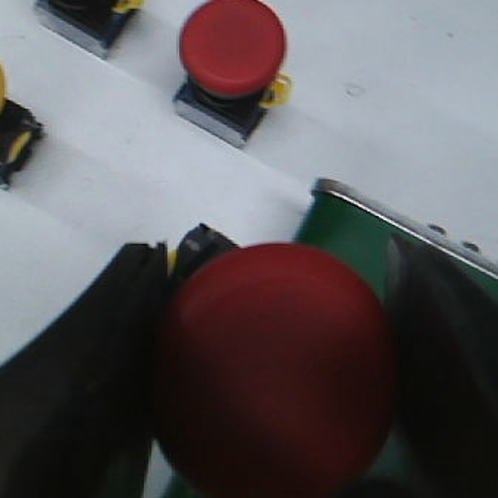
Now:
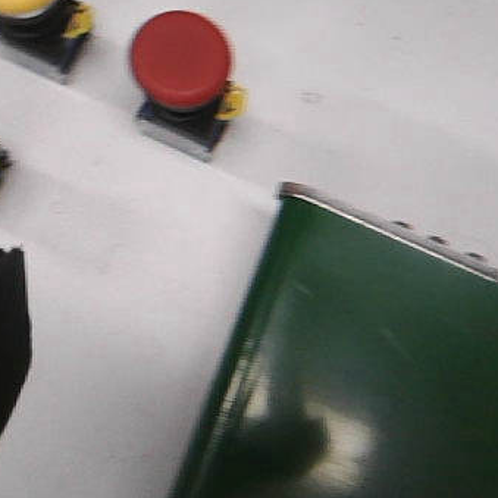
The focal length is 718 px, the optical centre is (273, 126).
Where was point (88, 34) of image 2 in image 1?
[137, 10]
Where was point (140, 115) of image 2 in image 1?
[178, 96]
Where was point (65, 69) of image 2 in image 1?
[108, 44]
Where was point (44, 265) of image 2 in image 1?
[67, 241]
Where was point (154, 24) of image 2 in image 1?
[212, 8]
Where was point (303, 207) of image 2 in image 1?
[338, 205]
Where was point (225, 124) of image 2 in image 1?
[264, 112]
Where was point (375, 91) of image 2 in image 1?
[419, 89]
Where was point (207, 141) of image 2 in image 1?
[244, 129]
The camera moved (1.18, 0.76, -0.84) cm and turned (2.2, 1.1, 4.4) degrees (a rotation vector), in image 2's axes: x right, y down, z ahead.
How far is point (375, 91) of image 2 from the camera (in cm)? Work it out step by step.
Match in image 1: (419, 89)
Lens distortion: small
Corrected for the turn = (419, 89) rotated by (-2.2, -1.1, -4.4) degrees = (402, 106)
Shift in x = 402 − 375 = 27 px
Pixels from centre = 402 − 273 = 129 px
Depth = (focal length × move right − pixels from centre × move ahead) ÷ shift = (718 × 1.18 − 129 × (-0.84)) ÷ 27 = (847.24 − (-108.36)) ÷ 27 = 955.6 ÷ 27 = 35.4 cm
